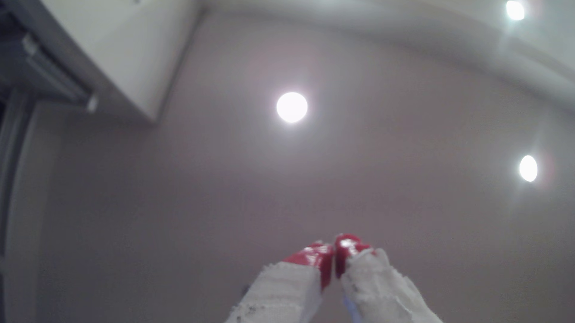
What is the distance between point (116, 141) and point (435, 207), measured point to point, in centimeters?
roughly 86.6 cm

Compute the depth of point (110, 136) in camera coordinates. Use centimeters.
It's about 92.3 cm away.

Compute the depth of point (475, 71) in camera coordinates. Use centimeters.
Roughly 96.0 cm.

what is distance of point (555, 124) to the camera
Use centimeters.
Roughly 92.9 cm.

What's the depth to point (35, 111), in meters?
0.800 m from the camera.

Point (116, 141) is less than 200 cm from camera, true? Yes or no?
Yes.

